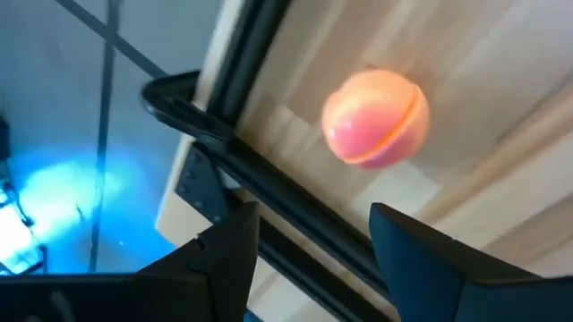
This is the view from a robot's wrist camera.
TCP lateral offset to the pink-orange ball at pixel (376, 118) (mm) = right 38
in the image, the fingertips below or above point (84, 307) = above
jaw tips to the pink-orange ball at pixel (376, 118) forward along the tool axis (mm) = 61
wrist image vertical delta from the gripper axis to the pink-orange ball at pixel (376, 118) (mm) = up 25
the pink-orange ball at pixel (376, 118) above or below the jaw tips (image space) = above
